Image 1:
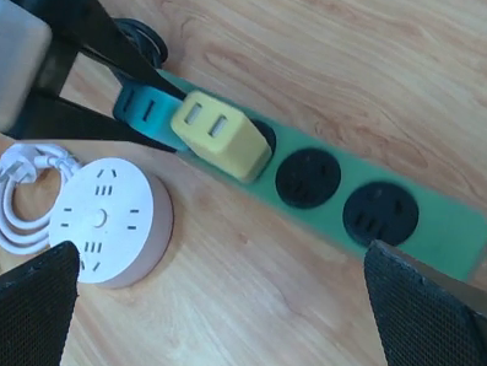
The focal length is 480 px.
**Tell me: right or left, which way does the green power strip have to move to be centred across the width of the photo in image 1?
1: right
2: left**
2

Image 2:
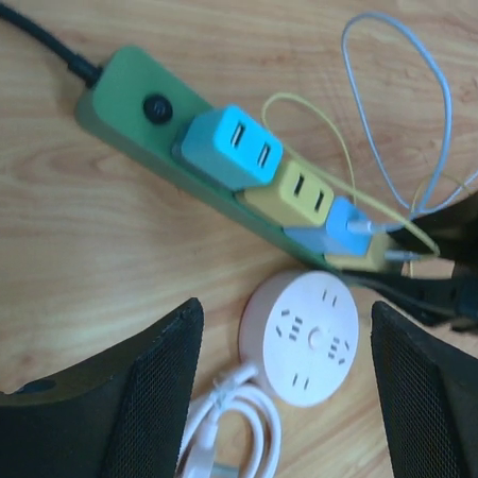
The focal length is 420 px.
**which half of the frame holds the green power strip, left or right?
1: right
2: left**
2

